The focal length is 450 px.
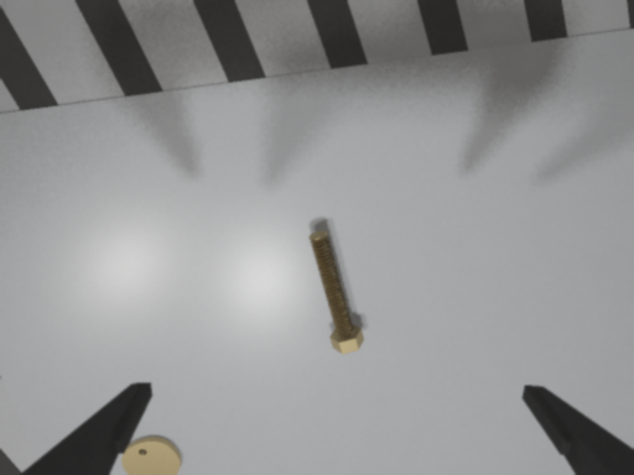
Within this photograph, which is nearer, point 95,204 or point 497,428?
point 95,204

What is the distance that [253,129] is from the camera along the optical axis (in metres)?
0.170

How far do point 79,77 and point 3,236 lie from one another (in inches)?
2.78

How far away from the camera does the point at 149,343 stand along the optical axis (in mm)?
198

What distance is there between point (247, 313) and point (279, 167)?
0.066 meters

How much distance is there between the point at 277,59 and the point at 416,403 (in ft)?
0.555

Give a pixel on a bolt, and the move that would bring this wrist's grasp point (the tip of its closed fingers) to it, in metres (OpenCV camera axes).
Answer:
[333,291], offset (0.001, -0.018, 0.068)

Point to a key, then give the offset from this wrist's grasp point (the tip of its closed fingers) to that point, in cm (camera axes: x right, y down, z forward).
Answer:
(151,458), offset (-8.5, 6.7, 9.9)

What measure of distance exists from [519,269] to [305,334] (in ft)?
0.326

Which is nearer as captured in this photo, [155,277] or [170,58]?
[170,58]

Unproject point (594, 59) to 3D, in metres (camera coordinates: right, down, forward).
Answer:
(0.105, -0.067, 0.170)

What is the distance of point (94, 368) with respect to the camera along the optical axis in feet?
0.657

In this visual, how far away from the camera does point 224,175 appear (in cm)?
17.5

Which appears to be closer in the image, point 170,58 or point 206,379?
point 170,58

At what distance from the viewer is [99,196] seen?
0.571ft

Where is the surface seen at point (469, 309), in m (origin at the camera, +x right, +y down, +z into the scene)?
(0.069, 0.033, 0.205)

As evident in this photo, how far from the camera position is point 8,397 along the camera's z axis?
204 millimetres

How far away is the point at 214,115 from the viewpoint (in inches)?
6.57

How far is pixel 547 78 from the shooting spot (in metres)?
0.171
